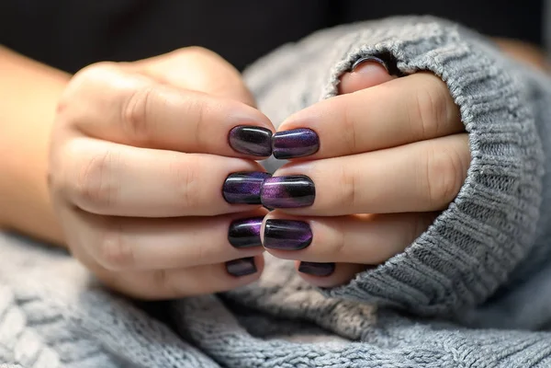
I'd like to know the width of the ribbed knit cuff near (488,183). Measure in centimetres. 9.3 cm
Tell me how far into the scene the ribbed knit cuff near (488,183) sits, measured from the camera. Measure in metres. 0.262 m
